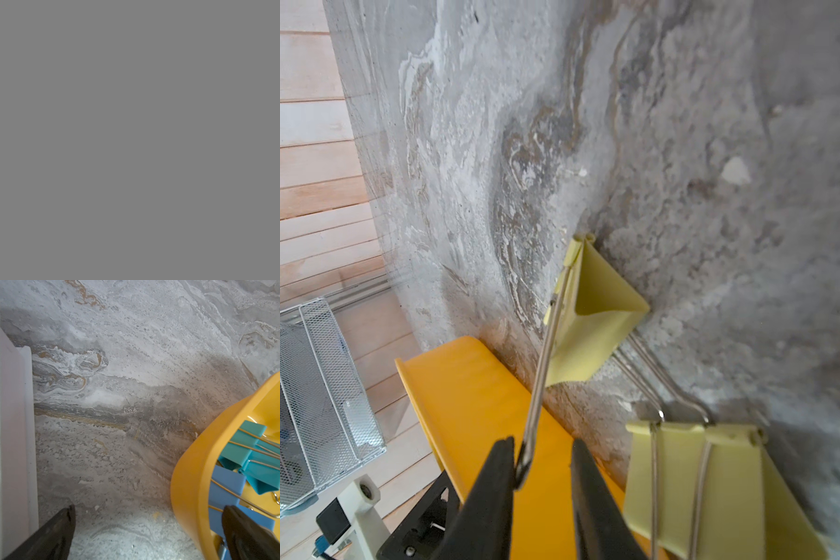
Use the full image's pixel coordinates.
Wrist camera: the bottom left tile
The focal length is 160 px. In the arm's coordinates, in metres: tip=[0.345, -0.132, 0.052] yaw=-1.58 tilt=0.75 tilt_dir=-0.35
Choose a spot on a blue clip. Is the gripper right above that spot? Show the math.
Blue clip: at (227, 486)
Spot straight below the gripper: (136, 496)
Gap right in the picture ≈ 0.071 m
Gap up in the picture ≈ 0.009 m
Picture right, in the arm's axes = (cos(yaw), sin(yaw)) = (cos(-1.58), sin(-1.58)) = (-0.009, -1.000)
Picture up, in the arm's axes = (-sin(yaw), cos(yaw)) = (1.000, -0.009)
Move = gap right · picture right + gap up · picture up = 0.071 · (-0.009, -1.000) + 0.009 · (1.000, -0.009) = (0.008, -0.071) m
Goal = tip + move = (0.345, -0.132) + (0.008, -0.071) = (0.353, -0.203) m
Distance to move = √(0.008² + (-0.071)²) = 0.071 m
Lined up (within 0.02 m)? 0.071 ≥ 0.02, so no
